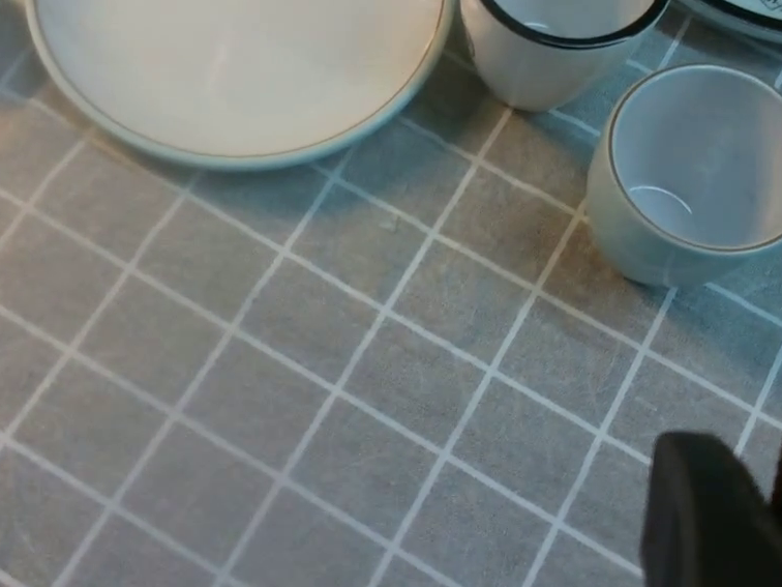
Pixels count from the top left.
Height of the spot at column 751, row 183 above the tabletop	1.6 in
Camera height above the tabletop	14.3 in
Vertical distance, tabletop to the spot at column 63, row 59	0.6 in
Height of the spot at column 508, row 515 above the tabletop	0.0 in
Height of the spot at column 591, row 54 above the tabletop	2.7 in
